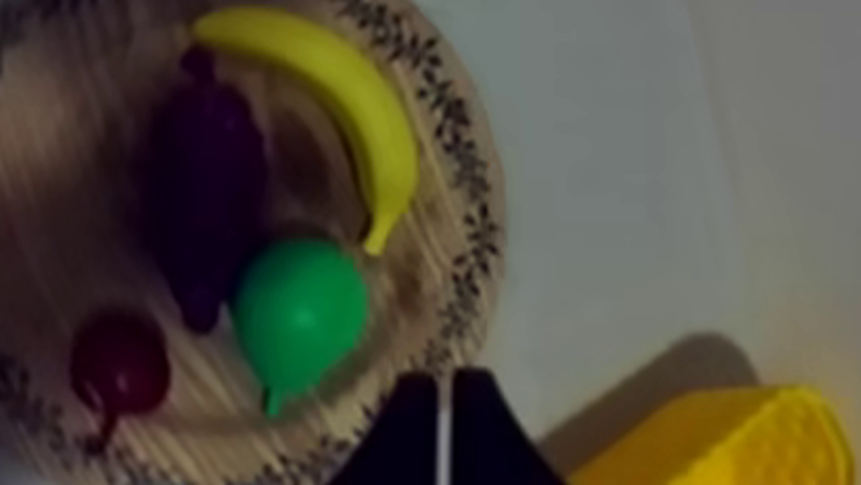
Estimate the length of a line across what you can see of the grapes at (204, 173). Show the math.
Actual span ≈ 11.1 cm
Endpoints: (192, 329), (213, 76)
Apparent span = sqrt((213 - 192)^2 + (329 - 76)^2) = 254 px
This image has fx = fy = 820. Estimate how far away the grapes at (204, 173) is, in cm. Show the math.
Distance from the camera = focal length * actual span / apparent span = 820 * 11.1 / 254 = 35.8 cm
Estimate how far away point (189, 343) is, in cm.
37.0
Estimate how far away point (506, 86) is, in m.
0.462
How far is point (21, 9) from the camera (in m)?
0.335
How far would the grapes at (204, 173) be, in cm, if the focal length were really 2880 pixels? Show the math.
Distance from the camera = focal length * actual span / apparent span = 2880 * 11.1 / 254 = 125.9 cm
